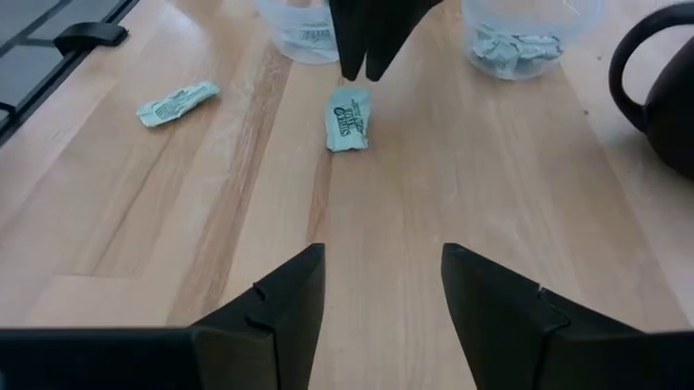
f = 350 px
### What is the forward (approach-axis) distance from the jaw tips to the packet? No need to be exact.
16 cm

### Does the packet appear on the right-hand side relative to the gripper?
no

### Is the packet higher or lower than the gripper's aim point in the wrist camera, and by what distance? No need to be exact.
2 cm up

